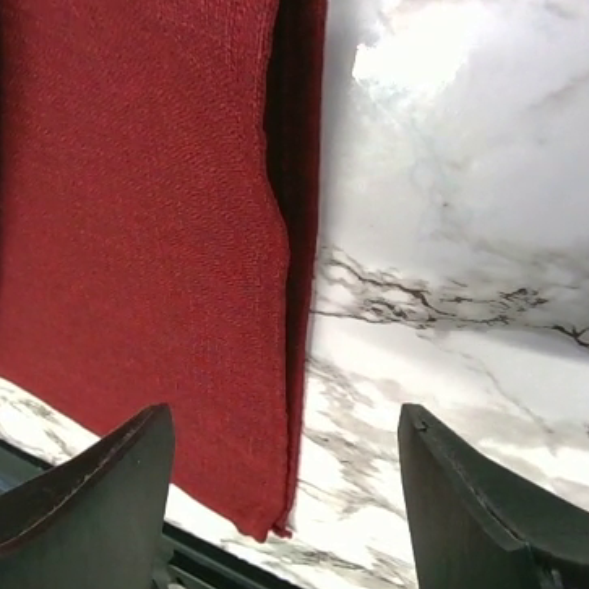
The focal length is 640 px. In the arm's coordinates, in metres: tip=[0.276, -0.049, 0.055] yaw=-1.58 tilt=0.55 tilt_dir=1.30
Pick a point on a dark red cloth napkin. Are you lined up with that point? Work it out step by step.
Dark red cloth napkin: at (54, 180)
Spot straight below the gripper: (366, 313)
Gap right in the picture ≈ -0.114 m
Gap up in the picture ≈ 0.012 m
Picture right, in the arm's axes = (cos(yaw), sin(yaw)) = (cos(-1.58), sin(-1.58)) = (-0.009, -1.000)
Picture up, in the arm's axes = (-sin(yaw), cos(yaw)) = (1.000, -0.009)
Move = gap right × picture right + gap up × picture up = -0.114 × (-0.009, -1.000) + 0.012 × (1.000, -0.009) = (0.013, 0.114) m
New position = tip + move = (0.276, -0.049) + (0.013, 0.114) = (0.289, 0.065) m
Length of the move = √(0.013² + 0.114²) = 0.115 m
Lined up (within 0.02 m)? 0.115 ≥ 0.02, so no
